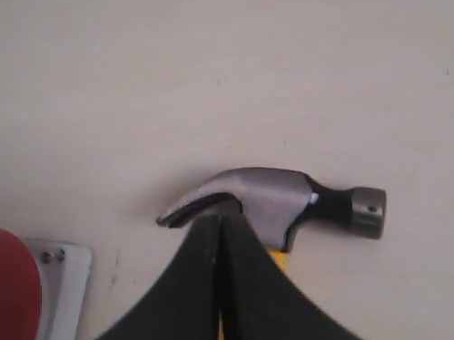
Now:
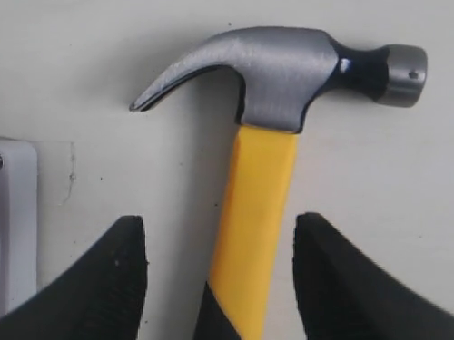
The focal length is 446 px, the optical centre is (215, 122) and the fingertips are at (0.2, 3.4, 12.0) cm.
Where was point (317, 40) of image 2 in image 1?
[297, 179]
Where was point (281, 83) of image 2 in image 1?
[270, 210]
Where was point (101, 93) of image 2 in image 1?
[140, 214]
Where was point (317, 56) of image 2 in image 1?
[297, 190]
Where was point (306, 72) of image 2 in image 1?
[288, 202]
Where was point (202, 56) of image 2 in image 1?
[213, 186]
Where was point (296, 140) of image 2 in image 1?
[285, 257]
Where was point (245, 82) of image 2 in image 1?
[242, 207]
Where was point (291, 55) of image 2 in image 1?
[277, 189]
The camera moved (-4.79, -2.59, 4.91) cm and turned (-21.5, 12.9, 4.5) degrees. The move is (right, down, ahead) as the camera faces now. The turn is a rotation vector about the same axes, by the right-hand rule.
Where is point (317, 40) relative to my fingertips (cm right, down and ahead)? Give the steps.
Match in image 1: (297, 179)
Lens distortion: small
Corrected for the turn = (297, 179) rotated by (21.5, -12.9, -4.5) degrees = (193, 6)
Parallax in x = 193 - 317 = -124 px
Pixels from centre = 193 - 215 = -22 px
Depth = (focal length * move right - pixels from centre * move ahead) / parallax = (446 * (-4.79) - (-22) * 4.91) / (-124) = (-2136.34 - (-108.02)) / (-124) = -2028.32 / (-124) = 16.4 cm
Right of the camera = (x - centre x) * depth / focal length = (317 - 215) * 16.4 / 446 = 3.8 cm
Down from the camera = (y - centre y) * depth / focal length = (40 - 122) * 16.4 / 446 = -3.0 cm
From the fingertips = (right, down, depth) - fingertips = (3.8, -3.0, 16.4) - (0.2, 3.4, 12.0) = (3.6, -6.4, 4.4) cm
Is that point where the fingertips would close? no
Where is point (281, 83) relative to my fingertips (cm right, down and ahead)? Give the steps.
Match in image 1: (270, 210)
Lens distortion: small
Corrected for the turn = (270, 210) rotated by (21.5, -12.9, -4.5) degrees = (168, 40)
Parallax in x = 168 - 281 = -113 px
Pixels from centre = 168 - 215 = -47 px
Depth = (focal length * move right - pixels from centre * move ahead) / parallax = (446 * (-4.79) - (-47) * 4.91) / (-113) = (-2136.34 - (-230.77)) / (-113) = -1905.57 / (-113) = 16.9 cm
Right of the camera = (x - centre x) * depth / focal length = (281 - 215) * 16.9 / 446 = 2.5 cm
Down from the camera = (y - centre y) * depth / focal length = (83 - 122) * 16.9 / 446 = -1.5 cm
From the fingertips = (right, down, depth) - fingertips = (2.5, -1.5, 16.9) - (0.2, 3.4, 12.0) = (2.3, -4.9, 4.9) cm
Is that point where the fingertips would close? no
